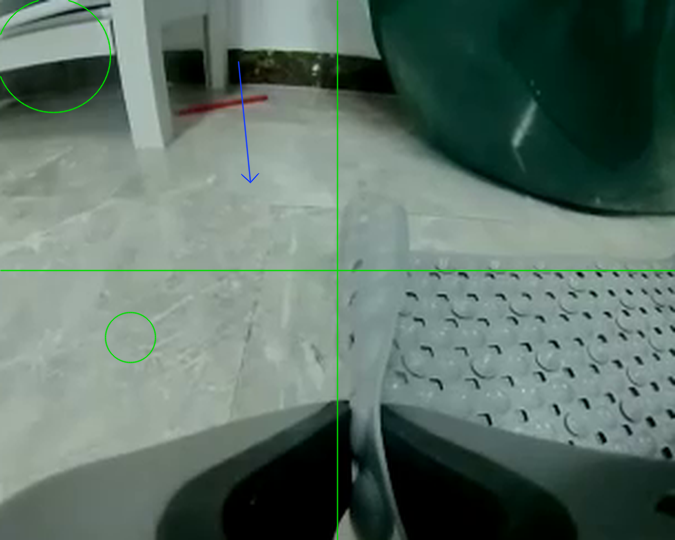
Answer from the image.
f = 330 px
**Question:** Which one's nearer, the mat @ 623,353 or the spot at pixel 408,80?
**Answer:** The mat @ 623,353.

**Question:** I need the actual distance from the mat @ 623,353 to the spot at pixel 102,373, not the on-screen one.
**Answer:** 40.1cm.

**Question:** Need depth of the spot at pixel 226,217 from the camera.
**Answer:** 34.3cm.

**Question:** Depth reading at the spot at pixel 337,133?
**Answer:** 55.3cm.

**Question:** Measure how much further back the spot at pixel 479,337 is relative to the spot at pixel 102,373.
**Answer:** 3.9cm.

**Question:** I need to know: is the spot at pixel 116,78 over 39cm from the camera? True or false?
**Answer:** True.

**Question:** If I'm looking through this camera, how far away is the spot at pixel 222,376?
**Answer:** 21.2cm.

